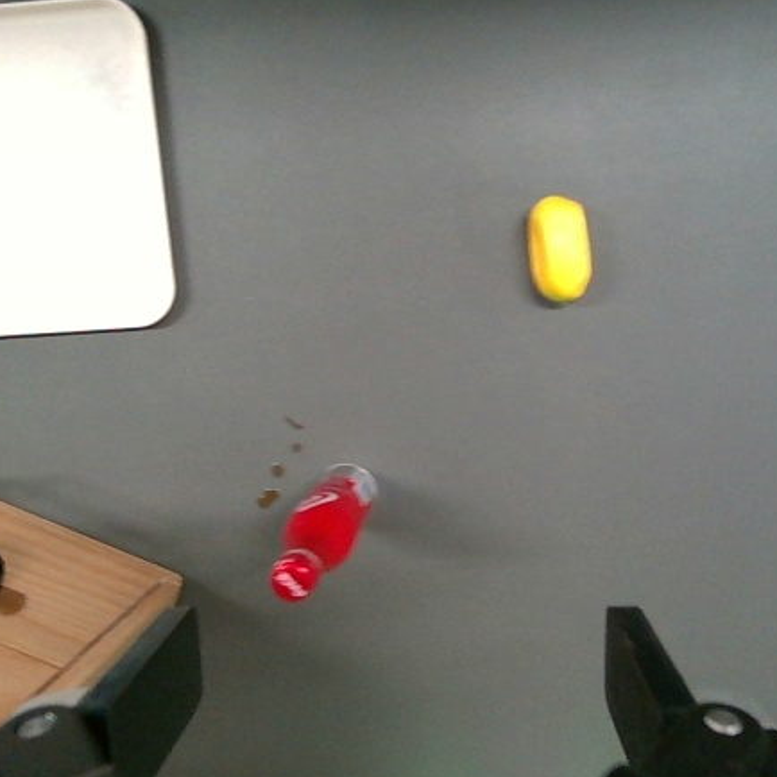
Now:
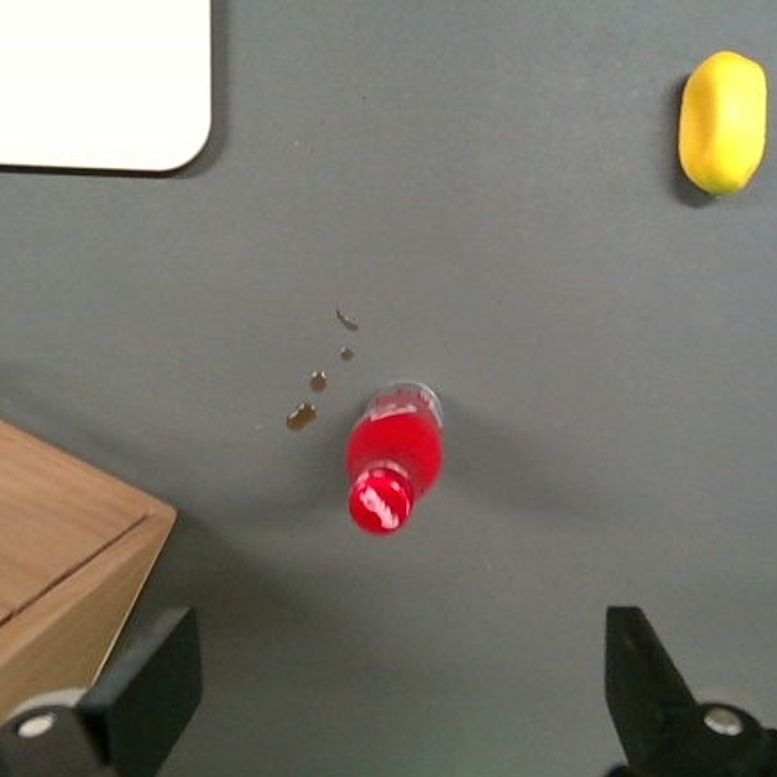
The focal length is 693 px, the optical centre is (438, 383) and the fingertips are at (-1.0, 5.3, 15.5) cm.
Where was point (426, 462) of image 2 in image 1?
[338, 540]
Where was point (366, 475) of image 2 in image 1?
[282, 560]
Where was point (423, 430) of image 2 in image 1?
[336, 515]
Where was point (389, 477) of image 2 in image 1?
[299, 560]
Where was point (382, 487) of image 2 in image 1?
[293, 569]
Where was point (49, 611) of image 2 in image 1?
[85, 667]
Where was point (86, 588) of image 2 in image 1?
[113, 646]
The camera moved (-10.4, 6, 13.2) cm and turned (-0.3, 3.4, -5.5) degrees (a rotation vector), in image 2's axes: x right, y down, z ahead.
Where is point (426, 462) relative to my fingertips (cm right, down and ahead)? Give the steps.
Same point in image 1: (338, 540)
Lens distortion: small
With the camera's turn undone = (338, 540) rotated by (0.3, -3.4, 5.5) degrees = (281, 526)
Parallax in x = 281 - 426 = -145 px
Pixels from centre = 281 - 438 = -157 px
Depth = (focal length * move right - pixels from centre * move ahead) / parallax = (693 * (-10.4) - (-157) * 13.2) / (-145) = (-7207.2 - (-2072.4)) / (-145) = -5134.8 / (-145) = 35.4 cm
Right of the camera = (x - centre x) * depth / focal length = (426 - 438) * 35.4 / 693 = -0.6 cm
Down from the camera = (y - centre y) * depth / focal length = (462 - 383) * 35.4 / 693 = 4.0 cm
From the fingertips = (right, down, depth) - fingertips = (-0.6, 4.0, 35.4) - (-1.0, 5.3, 15.5) = (0.4, -1.3, 19.9) cm
Between the fingers? no
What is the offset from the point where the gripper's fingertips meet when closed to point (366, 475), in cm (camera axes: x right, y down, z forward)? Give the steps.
Same point in image 1: (282, 560)
Lens distortion: small
With the camera's turn undone = (282, 560) rotated by (0.3, -3.4, 5.5) degrees = (222, 541)
Parallax in x = 222 - 366 = -144 px
Pixels from centre = 222 - 438 = -216 px
Depth = (focal length * move right - pixels from centre * move ahead) / parallax = (693 * (-10.4) - (-216) * 13.2) / (-144) = (-7207.2 - (-2851.2)) / (-144) = -4356 / (-144) = 30.2 cm
Right of the camera = (x - centre x) * depth / focal length = (366 - 438) * 30.2 / 693 = -3.1 cm
Down from the camera = (y - centre y) * depth / focal length = (475 - 383) * 30.2 / 693 = 4.0 cm
From the fingertips = (right, down, depth) - fingertips = (-3.1, 4.0, 30.2) - (-1.0, 5.3, 15.5) = (-2.1, -1.3, 14.7) cm
Between the fingers? no
